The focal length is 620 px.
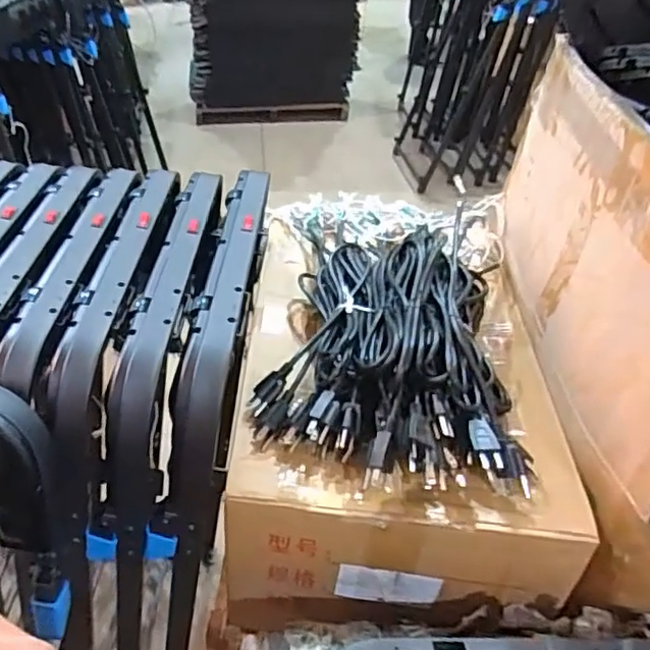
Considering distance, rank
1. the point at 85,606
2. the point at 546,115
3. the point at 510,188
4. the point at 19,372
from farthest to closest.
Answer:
the point at 510,188 → the point at 546,115 → the point at 85,606 → the point at 19,372

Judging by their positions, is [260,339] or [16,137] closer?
[260,339]

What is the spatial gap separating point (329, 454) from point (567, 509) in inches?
8.79

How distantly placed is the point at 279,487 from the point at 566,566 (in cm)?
27.0

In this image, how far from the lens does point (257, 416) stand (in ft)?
2.262

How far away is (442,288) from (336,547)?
313 mm

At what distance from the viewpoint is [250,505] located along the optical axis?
2.019ft

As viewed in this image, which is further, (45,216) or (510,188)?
(510,188)

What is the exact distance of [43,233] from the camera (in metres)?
0.724

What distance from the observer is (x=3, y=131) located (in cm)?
176.7

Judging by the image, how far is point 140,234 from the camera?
2.387 feet

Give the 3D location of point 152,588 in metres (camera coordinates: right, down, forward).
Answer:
(-0.429, 0.638, 1.510)

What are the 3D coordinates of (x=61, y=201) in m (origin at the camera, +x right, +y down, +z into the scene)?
(-0.360, -0.169, 0.792)

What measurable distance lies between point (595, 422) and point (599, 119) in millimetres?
307

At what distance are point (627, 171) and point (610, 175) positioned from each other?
0.035 m

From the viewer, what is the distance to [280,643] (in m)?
0.589

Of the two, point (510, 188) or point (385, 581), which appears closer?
point (385, 581)

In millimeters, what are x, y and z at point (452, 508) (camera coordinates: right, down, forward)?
(113, 171, 633)

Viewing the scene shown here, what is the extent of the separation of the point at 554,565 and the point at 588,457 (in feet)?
0.375

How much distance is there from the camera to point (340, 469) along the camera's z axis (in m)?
0.656

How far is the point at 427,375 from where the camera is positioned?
25.34 inches

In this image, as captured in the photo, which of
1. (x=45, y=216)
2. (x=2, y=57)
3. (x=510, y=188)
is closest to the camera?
(x=45, y=216)

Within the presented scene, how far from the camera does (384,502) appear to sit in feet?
2.050
